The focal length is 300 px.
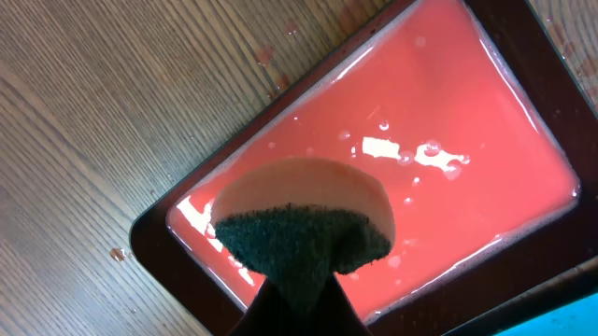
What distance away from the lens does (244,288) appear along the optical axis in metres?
0.247

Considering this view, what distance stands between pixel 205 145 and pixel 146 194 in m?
0.065

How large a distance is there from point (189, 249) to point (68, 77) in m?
0.155

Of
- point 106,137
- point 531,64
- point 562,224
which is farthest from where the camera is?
point 106,137

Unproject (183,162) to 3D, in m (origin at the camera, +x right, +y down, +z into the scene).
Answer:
(-0.089, -0.005, 0.229)

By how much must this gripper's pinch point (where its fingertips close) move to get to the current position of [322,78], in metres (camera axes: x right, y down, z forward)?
(0.015, -0.092, 0.102)

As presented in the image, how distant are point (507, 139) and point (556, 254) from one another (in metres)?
0.079

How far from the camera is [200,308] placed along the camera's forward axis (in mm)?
220

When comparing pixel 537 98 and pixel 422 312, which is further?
pixel 422 312

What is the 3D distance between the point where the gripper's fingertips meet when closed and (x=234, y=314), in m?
0.178

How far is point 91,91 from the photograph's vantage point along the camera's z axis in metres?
0.221

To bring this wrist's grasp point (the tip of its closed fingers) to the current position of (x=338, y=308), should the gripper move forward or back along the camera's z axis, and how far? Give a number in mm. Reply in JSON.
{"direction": "back", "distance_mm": 31}

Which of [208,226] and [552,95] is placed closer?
[552,95]

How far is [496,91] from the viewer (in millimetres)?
191

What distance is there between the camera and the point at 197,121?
8.66 inches

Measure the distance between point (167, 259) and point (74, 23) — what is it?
0.179 meters

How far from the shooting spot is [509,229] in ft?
0.704

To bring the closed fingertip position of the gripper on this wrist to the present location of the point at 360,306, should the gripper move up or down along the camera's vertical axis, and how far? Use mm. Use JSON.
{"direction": "down", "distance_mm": 77}

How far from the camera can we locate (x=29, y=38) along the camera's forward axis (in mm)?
214

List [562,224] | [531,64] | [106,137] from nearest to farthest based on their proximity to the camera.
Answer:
[531,64] < [562,224] < [106,137]

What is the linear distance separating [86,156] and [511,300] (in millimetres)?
317

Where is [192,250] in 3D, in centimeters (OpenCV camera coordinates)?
(-8.5, 6.5, 24.0)

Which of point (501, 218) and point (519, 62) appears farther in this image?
point (501, 218)

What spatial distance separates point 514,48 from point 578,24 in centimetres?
5.3

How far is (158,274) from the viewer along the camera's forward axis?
20.8cm

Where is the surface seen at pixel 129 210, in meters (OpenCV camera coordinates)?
(-0.138, 0.034, 0.244)

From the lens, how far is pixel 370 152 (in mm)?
209
